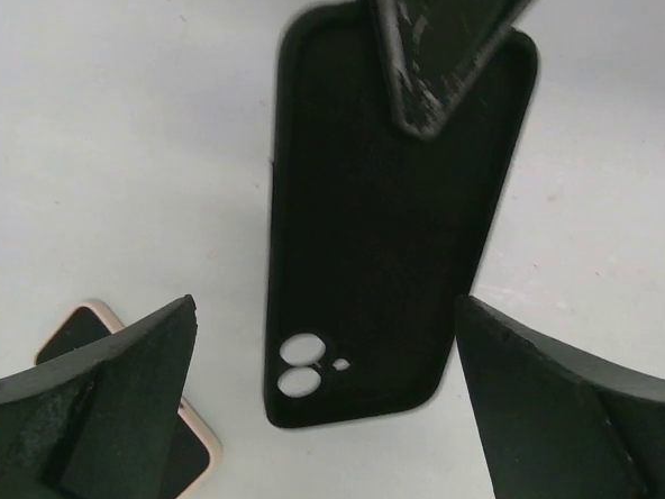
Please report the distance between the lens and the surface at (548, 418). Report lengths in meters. Maybe 0.084 meters.
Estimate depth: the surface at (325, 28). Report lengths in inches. Approximately 4.3 inches.
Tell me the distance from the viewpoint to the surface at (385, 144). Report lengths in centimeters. It's about 12.5 centimeters away.
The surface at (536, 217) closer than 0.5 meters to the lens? yes
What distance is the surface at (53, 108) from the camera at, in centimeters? 32.1 centimeters from the camera.
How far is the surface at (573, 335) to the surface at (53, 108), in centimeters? They're about 38.5 centimeters apart.
